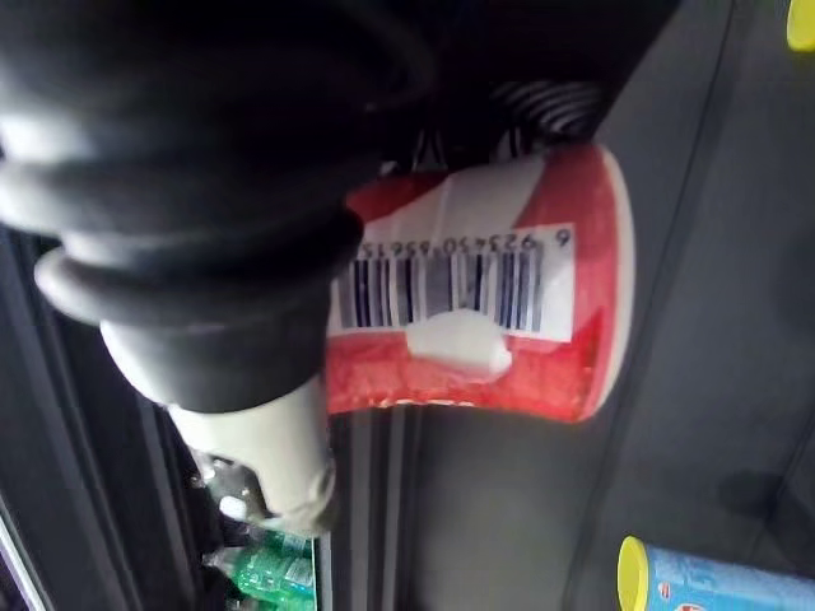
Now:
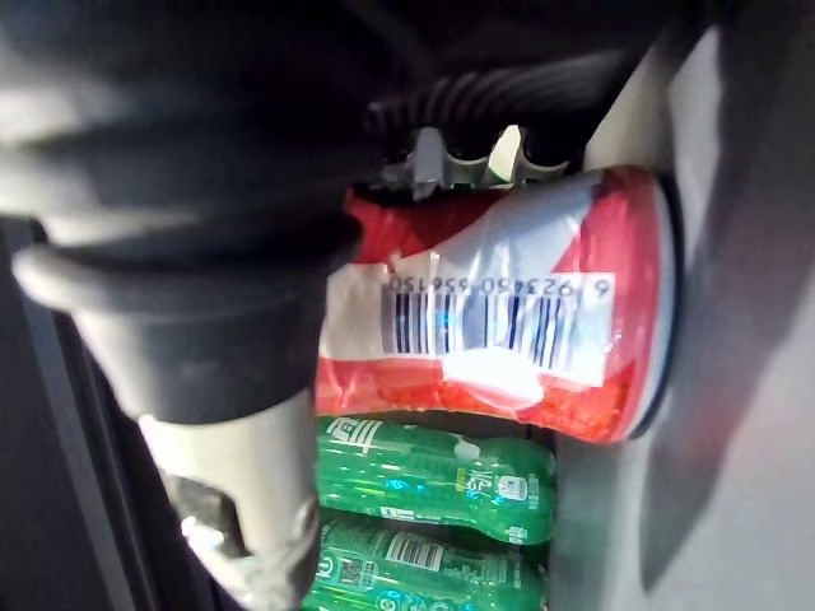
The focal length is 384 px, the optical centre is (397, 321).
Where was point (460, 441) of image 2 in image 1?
hidden
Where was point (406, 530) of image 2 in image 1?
hidden
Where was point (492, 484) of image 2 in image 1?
hidden
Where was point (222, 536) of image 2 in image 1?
moved
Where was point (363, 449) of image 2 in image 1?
hidden
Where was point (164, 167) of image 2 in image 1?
on the gripper
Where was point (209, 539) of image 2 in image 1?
moved
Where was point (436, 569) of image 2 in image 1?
hidden
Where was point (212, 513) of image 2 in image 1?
moved
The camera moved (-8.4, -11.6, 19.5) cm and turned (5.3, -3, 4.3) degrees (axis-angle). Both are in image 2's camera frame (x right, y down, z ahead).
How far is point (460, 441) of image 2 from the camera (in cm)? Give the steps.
Match in image 1: hidden, so can't triangulate
Estimated depth ≈ 23.9 cm
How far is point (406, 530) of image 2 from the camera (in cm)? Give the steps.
Match in image 1: hidden, so can't triangulate
Estimated depth ≈ 25.9 cm
